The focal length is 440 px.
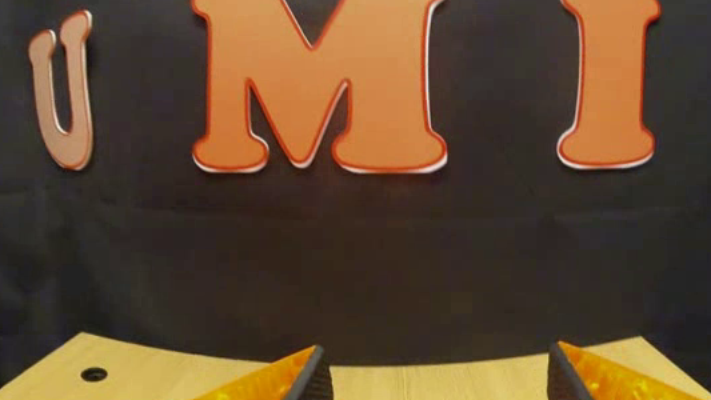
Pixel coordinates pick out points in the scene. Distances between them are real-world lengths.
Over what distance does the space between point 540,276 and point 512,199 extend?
15.3 cm

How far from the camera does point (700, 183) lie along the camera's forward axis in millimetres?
516

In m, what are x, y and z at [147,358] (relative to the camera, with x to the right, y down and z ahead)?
(-0.398, 0.334, 0.678)

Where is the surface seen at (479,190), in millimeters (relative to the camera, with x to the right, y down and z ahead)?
(163, -14, 548)

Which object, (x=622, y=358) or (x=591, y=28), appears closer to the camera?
(x=591, y=28)

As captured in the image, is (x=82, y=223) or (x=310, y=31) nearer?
(x=310, y=31)

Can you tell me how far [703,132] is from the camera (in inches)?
19.42

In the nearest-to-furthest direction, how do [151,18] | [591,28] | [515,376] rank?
[591,28] < [151,18] < [515,376]

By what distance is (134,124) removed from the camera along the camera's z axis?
56.9 cm

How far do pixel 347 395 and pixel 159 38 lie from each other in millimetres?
652

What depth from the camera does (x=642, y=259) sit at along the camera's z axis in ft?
1.854

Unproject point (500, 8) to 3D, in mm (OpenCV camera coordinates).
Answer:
(180, -280, 475)

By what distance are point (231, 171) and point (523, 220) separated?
40.8 cm

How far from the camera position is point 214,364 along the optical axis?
0.675 m

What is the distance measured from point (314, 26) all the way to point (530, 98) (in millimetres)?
299

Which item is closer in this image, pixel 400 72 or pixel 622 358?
pixel 400 72

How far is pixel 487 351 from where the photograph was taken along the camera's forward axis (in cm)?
64.4

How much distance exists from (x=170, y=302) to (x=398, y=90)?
53.6 cm

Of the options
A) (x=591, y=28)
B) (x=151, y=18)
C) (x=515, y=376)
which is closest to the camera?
(x=591, y=28)

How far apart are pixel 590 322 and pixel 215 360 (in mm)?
650

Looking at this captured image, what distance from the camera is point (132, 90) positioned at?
55.5 cm

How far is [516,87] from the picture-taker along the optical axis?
500mm

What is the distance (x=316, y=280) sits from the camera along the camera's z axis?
616mm
